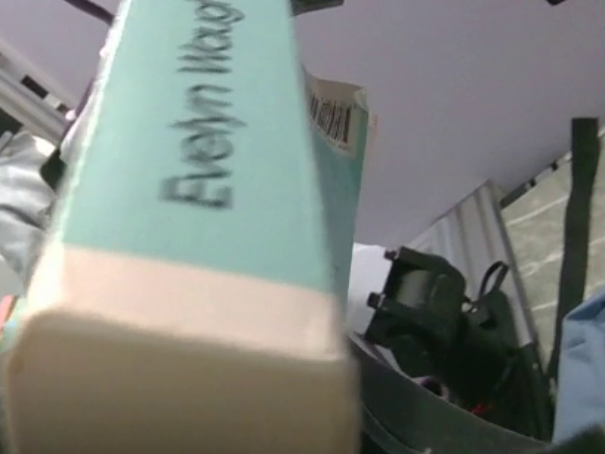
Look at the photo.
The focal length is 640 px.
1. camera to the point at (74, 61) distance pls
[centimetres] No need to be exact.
83 cm.
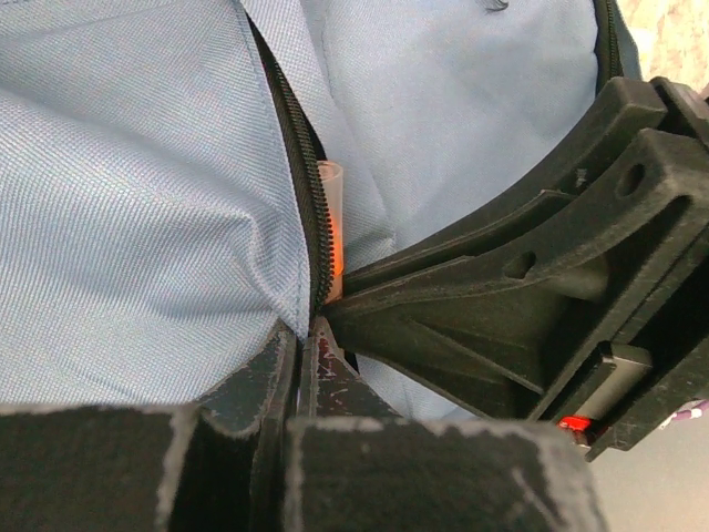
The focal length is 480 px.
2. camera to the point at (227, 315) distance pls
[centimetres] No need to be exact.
18 cm.
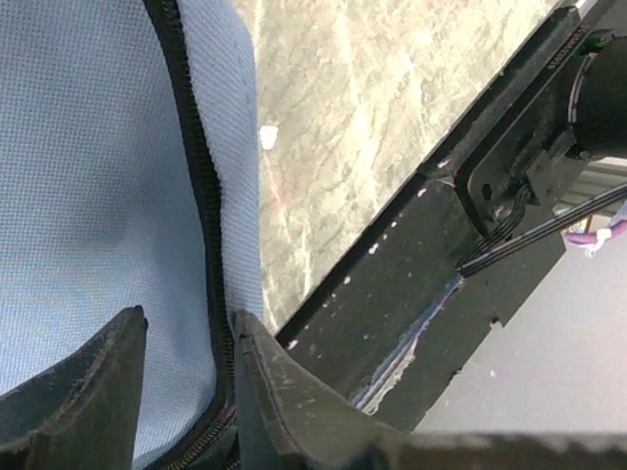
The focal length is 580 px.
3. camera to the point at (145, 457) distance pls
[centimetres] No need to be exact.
19 cm.
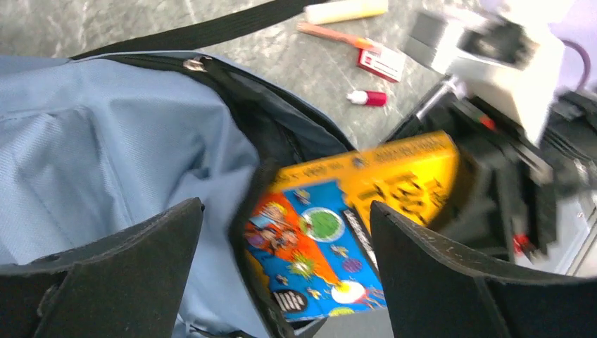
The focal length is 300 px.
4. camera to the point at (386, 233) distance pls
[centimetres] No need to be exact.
12 cm.
